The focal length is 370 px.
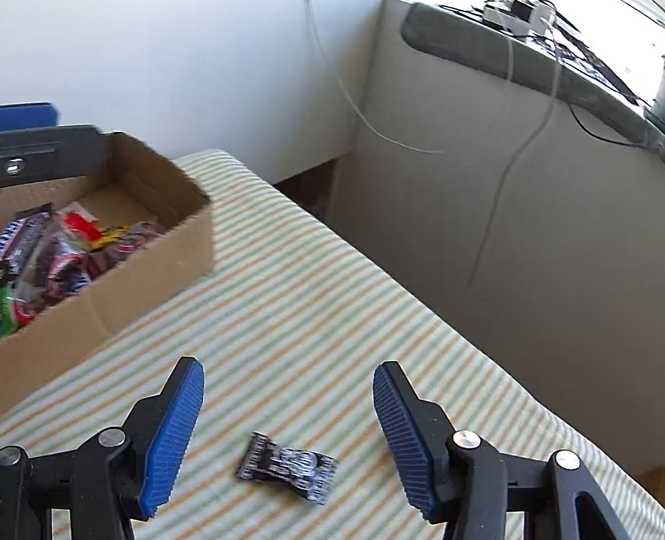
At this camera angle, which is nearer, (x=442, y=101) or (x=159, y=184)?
(x=159, y=184)

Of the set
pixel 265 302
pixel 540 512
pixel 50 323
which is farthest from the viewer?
pixel 265 302

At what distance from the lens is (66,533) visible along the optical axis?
0.12m

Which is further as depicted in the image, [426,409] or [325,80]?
[325,80]

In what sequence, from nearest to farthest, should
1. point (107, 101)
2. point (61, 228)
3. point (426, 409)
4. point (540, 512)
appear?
point (540, 512) → point (426, 409) → point (61, 228) → point (107, 101)

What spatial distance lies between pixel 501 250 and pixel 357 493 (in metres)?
0.48

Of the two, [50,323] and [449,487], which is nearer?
[449,487]

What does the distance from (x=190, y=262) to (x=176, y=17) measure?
0.846ft

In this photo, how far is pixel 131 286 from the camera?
19.4 cm

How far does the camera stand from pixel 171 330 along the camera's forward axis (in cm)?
22.4

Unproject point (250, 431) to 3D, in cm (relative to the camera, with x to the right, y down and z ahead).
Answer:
(-4.5, 9.2, 19.1)

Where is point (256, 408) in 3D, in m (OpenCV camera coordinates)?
(-0.043, 0.081, 0.202)

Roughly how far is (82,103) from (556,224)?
60.7cm

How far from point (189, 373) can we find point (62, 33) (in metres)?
0.31

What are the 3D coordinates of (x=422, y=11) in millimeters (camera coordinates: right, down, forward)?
(152, -391, 449)

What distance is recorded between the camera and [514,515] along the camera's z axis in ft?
0.58

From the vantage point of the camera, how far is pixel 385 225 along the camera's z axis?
70.2cm

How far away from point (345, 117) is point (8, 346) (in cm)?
59.8

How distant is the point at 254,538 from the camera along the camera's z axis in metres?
0.15

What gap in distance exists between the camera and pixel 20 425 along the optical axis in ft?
0.48

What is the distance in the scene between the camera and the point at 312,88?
49.7 centimetres

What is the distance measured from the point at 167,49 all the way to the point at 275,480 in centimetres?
38.2

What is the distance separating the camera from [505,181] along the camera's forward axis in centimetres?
49.8
